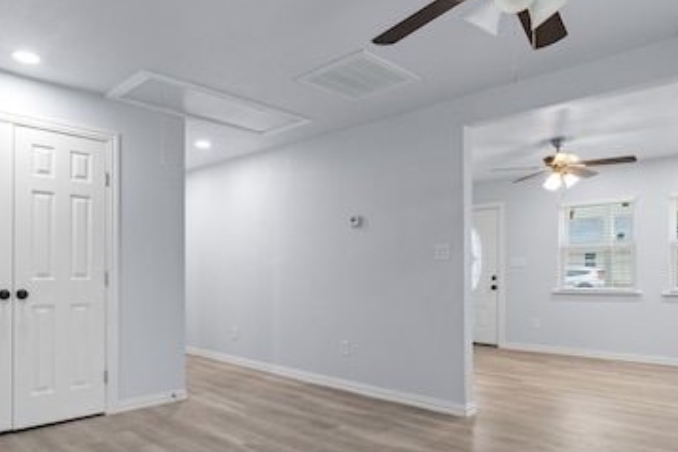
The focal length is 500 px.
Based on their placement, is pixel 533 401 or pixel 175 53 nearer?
pixel 175 53

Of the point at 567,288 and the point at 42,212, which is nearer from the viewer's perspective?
the point at 42,212

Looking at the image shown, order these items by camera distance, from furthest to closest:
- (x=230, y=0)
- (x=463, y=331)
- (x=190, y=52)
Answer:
(x=463, y=331) → (x=190, y=52) → (x=230, y=0)

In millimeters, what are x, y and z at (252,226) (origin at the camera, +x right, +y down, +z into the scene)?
(-1041, 34, 5934)

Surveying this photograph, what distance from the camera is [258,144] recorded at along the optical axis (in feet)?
18.6

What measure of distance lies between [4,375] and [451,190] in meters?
3.69

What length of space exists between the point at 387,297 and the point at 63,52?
3.14 m

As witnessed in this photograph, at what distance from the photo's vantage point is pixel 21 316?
343 cm

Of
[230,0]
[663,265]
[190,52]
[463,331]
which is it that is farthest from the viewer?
[663,265]

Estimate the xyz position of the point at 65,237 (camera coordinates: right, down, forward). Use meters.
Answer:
(-2.09, 0.10, 3.71)

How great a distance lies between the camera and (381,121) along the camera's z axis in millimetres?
4858

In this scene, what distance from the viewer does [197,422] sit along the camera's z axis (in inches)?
141

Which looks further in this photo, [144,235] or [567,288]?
[567,288]

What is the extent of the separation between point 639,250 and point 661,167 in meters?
1.07

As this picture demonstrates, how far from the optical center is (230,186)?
6.28 m

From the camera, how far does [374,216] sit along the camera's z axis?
15.7 feet

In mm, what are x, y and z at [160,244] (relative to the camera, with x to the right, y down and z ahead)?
(-1563, 185, 4262)

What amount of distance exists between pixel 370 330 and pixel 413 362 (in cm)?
55

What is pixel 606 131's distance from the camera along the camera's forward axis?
539 centimetres

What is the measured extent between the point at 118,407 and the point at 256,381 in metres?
1.54

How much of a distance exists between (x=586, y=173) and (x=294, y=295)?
11.5 ft

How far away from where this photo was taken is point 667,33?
330cm

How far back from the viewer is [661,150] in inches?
247
